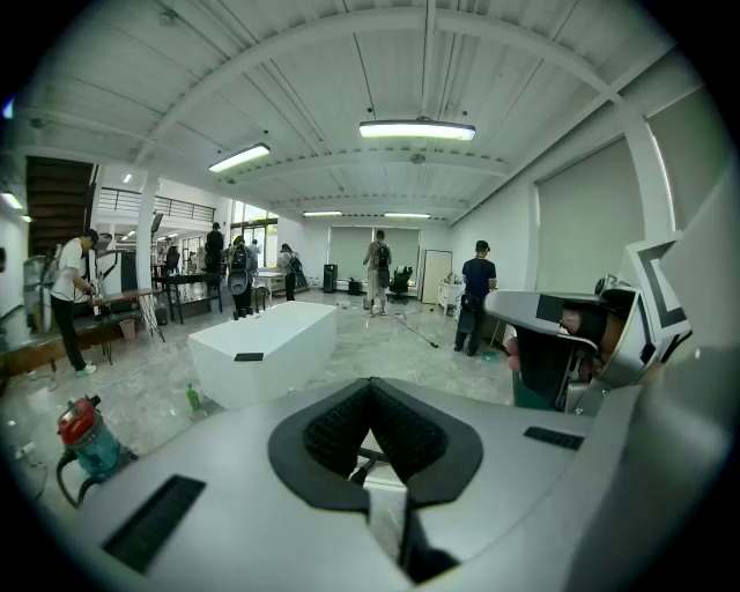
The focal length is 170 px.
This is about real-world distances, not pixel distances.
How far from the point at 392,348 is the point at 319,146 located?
10.080ft

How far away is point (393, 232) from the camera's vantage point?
5777 mm

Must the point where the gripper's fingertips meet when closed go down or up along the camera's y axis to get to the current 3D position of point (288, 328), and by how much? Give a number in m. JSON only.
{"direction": "down", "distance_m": 0.251}

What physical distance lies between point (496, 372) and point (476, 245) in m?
1.675

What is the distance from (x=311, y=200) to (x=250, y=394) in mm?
4591

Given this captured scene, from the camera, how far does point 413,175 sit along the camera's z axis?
2.857 metres

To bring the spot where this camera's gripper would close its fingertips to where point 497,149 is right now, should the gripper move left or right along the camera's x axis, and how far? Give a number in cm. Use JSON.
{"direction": "right", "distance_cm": 174.9}

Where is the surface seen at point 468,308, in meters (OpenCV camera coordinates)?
(1.311, 0.200, 2.118)

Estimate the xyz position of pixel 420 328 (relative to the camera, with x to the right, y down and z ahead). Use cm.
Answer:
(95.0, 67.1, 314.7)

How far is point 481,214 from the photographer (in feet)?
10.933

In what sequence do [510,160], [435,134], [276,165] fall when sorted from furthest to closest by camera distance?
1. [276,165]
2. [510,160]
3. [435,134]

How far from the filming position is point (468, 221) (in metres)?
4.060

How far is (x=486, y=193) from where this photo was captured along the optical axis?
2.747 m

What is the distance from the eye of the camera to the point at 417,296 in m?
5.867

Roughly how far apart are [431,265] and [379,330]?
338.2 cm

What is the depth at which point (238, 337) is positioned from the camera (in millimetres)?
1109

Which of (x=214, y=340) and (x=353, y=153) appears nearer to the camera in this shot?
(x=214, y=340)

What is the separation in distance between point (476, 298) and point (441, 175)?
2.354 m

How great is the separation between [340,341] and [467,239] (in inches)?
159.35

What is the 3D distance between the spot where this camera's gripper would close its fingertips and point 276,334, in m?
1.371

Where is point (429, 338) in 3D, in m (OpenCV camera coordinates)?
(1.002, 0.753, 2.770)

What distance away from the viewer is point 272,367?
1002mm

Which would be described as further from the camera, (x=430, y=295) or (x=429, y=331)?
(x=430, y=295)

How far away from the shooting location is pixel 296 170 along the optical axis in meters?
2.342

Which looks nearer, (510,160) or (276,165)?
(510,160)

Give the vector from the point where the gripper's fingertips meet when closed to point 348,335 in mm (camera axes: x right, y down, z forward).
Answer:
(-327, 614, 2547)

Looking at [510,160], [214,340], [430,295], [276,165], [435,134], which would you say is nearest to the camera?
[214,340]
